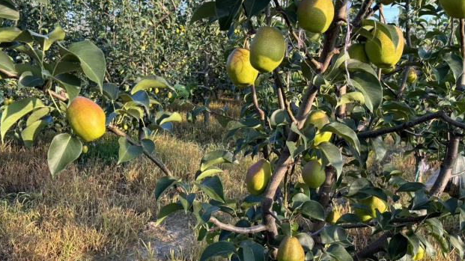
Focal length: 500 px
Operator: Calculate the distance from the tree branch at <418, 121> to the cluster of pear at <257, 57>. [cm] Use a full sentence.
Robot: A string stretched from the tree branch at <418, 121> to the cluster of pear at <257, 57> would measure 37.6 cm.
